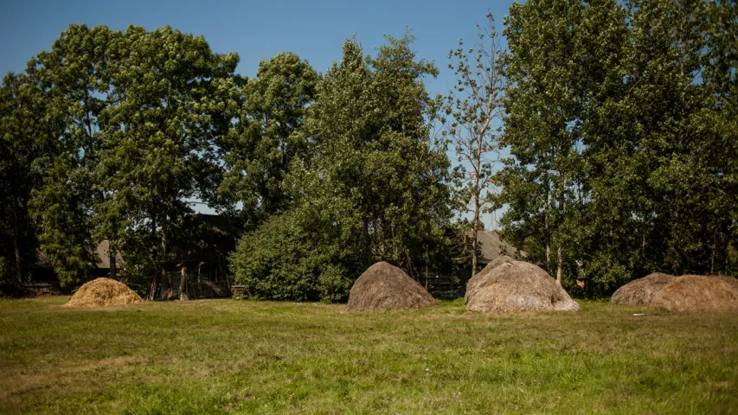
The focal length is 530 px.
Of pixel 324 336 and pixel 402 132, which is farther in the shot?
pixel 402 132

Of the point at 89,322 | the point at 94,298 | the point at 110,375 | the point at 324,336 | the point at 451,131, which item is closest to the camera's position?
the point at 110,375

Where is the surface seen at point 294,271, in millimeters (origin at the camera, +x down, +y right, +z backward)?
(3867, -4524, -32250)

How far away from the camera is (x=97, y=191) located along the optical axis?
38.3 metres

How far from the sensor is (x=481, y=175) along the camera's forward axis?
104 ft

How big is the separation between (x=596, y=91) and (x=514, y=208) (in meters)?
7.63

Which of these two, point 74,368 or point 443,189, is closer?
point 74,368

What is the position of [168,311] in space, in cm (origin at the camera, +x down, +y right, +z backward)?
(475, -914, -2414)

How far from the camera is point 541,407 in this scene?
7340 millimetres

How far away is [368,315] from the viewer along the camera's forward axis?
67.9 ft

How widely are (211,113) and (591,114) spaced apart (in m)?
26.4

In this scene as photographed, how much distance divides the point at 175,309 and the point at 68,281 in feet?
50.5

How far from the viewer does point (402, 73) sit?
35562 millimetres

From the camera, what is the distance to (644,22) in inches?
1085

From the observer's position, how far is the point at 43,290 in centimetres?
4088

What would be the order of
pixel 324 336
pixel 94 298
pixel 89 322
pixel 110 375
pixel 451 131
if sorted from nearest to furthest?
pixel 110 375 → pixel 324 336 → pixel 89 322 → pixel 94 298 → pixel 451 131

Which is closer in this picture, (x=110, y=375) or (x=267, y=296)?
(x=110, y=375)

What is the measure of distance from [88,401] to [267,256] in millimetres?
24909

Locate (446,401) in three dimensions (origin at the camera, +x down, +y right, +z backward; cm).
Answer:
(281, 111, -766)

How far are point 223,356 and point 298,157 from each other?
26228mm

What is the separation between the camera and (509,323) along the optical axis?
15.9 m

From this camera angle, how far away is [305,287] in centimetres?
3181

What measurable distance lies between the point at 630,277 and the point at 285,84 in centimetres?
2814
